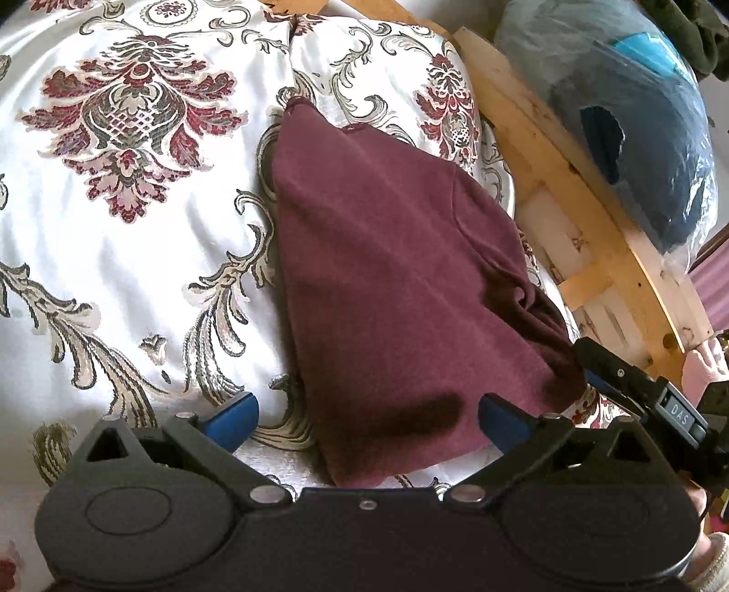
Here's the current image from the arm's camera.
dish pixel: not in this picture
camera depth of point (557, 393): 18.1 centimetres
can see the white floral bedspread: yes
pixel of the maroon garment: (387, 283)
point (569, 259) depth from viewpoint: 44.3 centimetres
